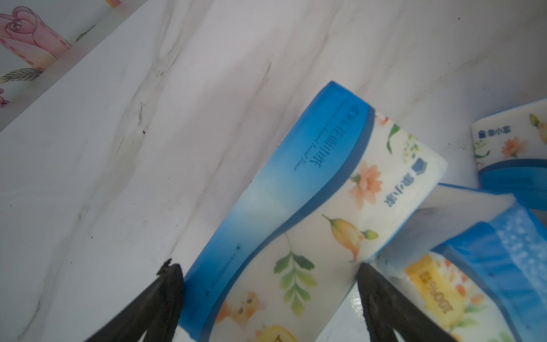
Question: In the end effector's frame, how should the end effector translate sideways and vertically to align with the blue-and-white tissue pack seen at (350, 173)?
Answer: Move 3.4 cm to the right and 4.9 cm up.

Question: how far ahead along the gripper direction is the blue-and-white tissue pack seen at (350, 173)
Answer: Approximately 0.9 cm.

